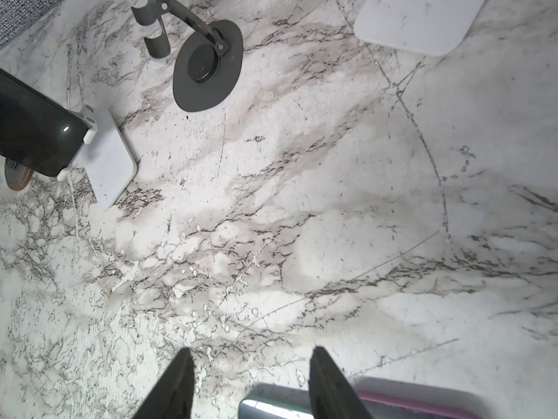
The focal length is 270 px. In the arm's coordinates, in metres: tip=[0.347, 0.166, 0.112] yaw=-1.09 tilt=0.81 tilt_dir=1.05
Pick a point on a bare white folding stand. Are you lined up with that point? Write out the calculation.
Bare white folding stand: pixel (418, 17)
Going straight down, the gripper lands at: (319, 318)
Error right in the picture ≈ 0.074 m
Error up in the picture ≈ 0.171 m
Picture right, in the arm's axes = (cos(yaw), sin(yaw)) = (cos(-1.09), sin(-1.09)) = (0.462, -0.887)
Picture up, in the arm's axes = (-sin(yaw), cos(yaw)) = (0.887, 0.462)
Move = error right × picture right + error up × picture up = 0.074 × (0.462, -0.887) + 0.171 × (0.887, 0.462) = (0.186, 0.013) m
New position = tip + move = (0.347, 0.166) + (0.186, 0.013) = (0.533, 0.179) m
Distance to move = √(0.186² + 0.013²) = 0.186 m
Lined up (within 0.02 m)? 0.186 ≥ 0.02, so no
